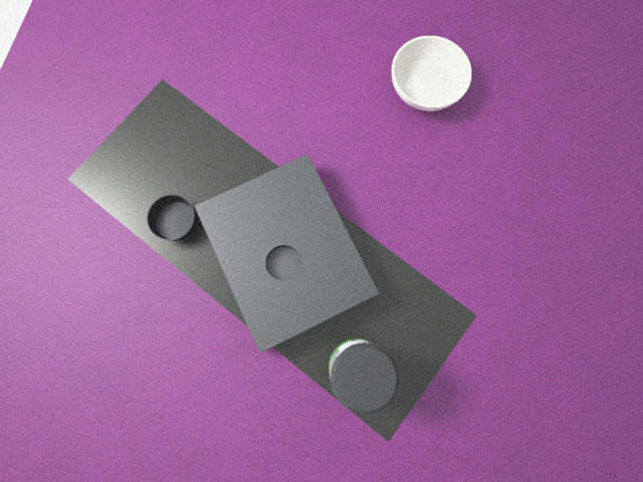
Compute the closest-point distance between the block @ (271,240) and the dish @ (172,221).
0.6 cm.
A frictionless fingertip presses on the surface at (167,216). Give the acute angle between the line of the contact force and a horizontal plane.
90°.
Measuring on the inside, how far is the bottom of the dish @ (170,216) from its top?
2.1 cm.
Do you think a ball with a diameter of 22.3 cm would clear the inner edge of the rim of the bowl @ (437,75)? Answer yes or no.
No.
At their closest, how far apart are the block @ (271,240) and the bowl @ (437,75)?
16.2 cm.
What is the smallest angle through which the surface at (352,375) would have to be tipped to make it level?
0°.
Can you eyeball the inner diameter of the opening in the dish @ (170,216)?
6.2 cm.
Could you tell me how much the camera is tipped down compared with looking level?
79°.
